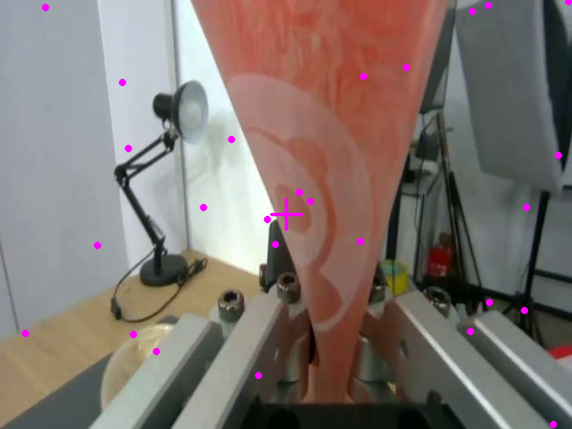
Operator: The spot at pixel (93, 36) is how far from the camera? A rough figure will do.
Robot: ~1.06 m
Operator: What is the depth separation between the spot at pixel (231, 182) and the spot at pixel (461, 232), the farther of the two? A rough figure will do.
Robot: ~1.61 m
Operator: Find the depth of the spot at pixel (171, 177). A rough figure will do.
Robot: ~1.01 m
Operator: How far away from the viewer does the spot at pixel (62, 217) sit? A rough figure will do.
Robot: ~1.06 m
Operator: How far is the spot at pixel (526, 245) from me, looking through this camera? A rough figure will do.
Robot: ~2.31 m
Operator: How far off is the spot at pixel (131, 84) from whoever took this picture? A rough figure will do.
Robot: ~1.06 m
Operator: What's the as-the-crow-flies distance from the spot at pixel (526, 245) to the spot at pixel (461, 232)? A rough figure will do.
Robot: ~0.46 m
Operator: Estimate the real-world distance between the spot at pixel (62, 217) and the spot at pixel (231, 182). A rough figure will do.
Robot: ~0.68 m
